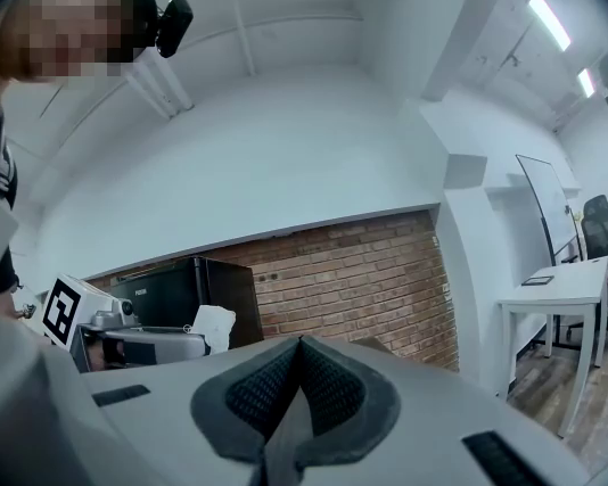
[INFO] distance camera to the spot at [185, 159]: 1.048 meters
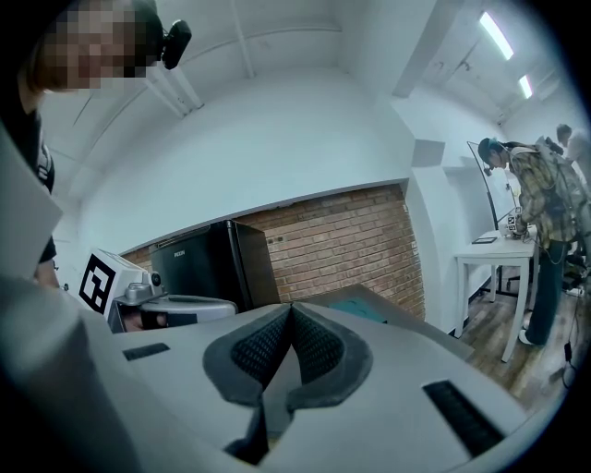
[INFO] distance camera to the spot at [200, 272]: 0.392 meters
